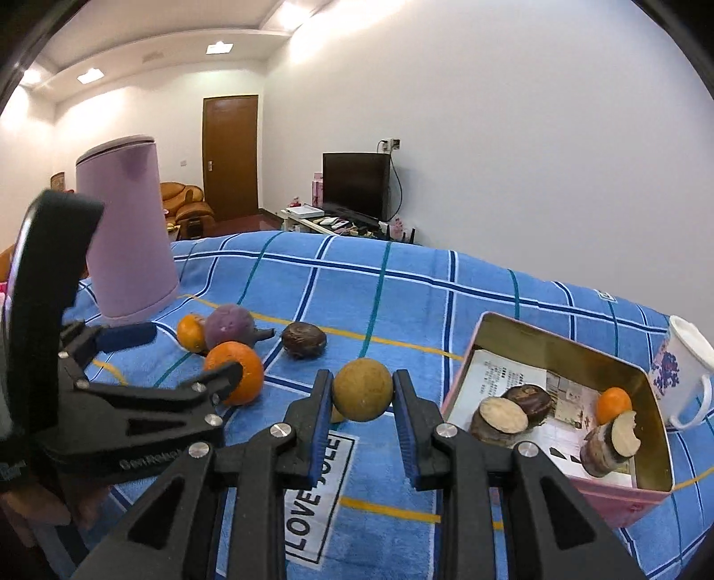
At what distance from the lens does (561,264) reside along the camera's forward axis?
3.189ft

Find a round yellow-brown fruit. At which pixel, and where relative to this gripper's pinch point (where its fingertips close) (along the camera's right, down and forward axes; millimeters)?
(363,389), offset (0, -4, -24)

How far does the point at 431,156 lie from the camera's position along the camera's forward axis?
1385 mm

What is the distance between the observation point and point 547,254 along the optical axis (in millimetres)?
1017

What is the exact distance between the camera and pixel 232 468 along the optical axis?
6.2 cm

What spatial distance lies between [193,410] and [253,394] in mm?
85

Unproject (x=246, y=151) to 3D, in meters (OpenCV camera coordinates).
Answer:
(-1.803, -2.464, 3.570)

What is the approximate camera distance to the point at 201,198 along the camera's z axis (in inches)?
121.01

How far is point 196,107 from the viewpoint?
2.72 metres

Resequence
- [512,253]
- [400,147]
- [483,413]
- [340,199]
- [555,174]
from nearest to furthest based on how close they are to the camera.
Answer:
[483,413] < [555,174] < [512,253] < [400,147] < [340,199]

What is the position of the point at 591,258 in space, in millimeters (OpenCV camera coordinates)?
(975, -208, 836)

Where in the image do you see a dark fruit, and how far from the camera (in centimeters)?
[531, 397], 16.4 centimeters

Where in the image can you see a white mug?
(683, 370)

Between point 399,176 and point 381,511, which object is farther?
point 399,176

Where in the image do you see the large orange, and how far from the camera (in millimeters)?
(251, 366), 184 millimeters

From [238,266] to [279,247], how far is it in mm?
61

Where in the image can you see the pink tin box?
(513, 330)

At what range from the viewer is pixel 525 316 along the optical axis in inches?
10.25

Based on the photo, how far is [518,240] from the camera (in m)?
1.13

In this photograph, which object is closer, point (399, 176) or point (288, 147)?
point (399, 176)

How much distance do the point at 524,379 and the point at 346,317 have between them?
19.1 cm

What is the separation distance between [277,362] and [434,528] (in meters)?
0.18
